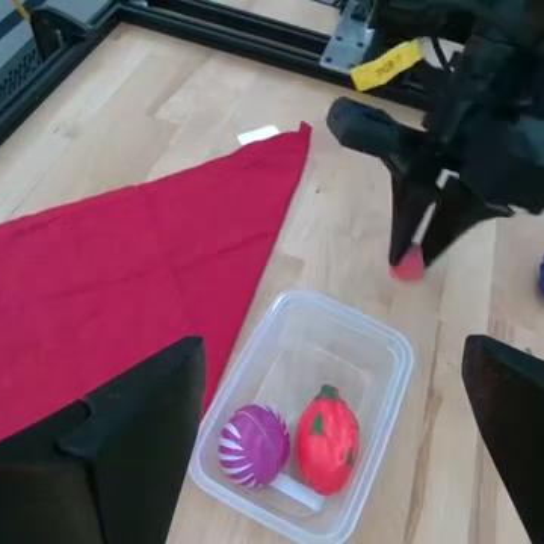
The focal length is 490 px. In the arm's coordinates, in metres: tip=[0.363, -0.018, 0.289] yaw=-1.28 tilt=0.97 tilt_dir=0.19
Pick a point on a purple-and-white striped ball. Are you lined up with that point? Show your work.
Purple-and-white striped ball: at (254, 437)
Where the gripper would land if lowered vertically: (249, 537)
Offset right in the picture ≈ -0.003 m
Offset up in the picture ≈ 0.057 m
Picture right, in the arm's axes = (cos(yaw), sin(yaw)) = (cos(-1.28), sin(-1.28)) = (0.287, -0.958)
Picture up, in the arm's axes = (-sin(yaw), cos(yaw)) = (0.958, 0.287)
Move = offset right × picture right + offset up × picture up = -0.003 × (0.287, -0.958) + 0.057 × (0.958, 0.287) = (0.054, 0.019) m
New position = tip + move = (0.363, -0.018) + (0.054, 0.019) = (0.417, 0.001) m
Distance to move = √(0.054² + 0.019²) = 0.057 m
Lined up (within 0.02 m)? 0.057 ≥ 0.02, so no
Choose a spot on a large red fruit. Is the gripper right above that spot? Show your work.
Large red fruit: at (328, 431)
Where the gripper would land if lowered vertically: (249, 537)
Offset right in the picture ≈ 0.050 m
Offset up in the picture ≈ 0.063 m
Picture right, in the arm's axes = (cos(yaw), sin(yaw)) = (cos(-1.28), sin(-1.28)) = (0.287, -0.958)
Picture up, in the arm's axes = (-sin(yaw), cos(yaw)) = (0.958, 0.287)
Move = offset right × picture right + offset up × picture up = 0.050 × (0.287, -0.958) + 0.063 × (0.958, 0.287) = (0.075, -0.030) m
New position = tip + move = (0.363, -0.018) + (0.075, -0.030) = (0.438, -0.048) m
Distance to move = √(0.075² + (-0.030)²) = 0.081 m
Lined up (within 0.02 m)? 0.081 ≥ 0.02, so no
